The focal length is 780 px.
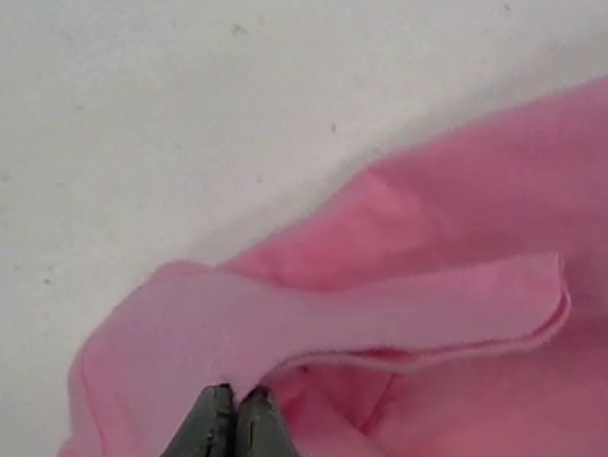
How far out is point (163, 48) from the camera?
39.4 centimetres

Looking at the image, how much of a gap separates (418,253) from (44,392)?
197mm

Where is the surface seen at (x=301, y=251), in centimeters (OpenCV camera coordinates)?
(-0.2, 1.0, 34.4)

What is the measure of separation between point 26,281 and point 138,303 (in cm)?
6.6

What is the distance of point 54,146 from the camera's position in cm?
39.3

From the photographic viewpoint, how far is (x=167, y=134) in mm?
389

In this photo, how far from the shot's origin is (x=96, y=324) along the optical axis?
14.95 inches

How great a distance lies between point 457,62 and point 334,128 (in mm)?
67

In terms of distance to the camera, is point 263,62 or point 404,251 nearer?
point 404,251

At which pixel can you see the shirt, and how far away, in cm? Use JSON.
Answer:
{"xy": [591, 344], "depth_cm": 34.6}

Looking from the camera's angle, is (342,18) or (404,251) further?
(342,18)

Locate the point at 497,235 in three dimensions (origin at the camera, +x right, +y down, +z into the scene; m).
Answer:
(0.081, 0.003, 0.328)

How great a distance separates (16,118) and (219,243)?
0.125 meters

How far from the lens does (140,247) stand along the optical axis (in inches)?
15.06

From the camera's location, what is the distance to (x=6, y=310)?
0.385m

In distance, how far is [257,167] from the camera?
0.383 m

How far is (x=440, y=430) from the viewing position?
0.350 metres
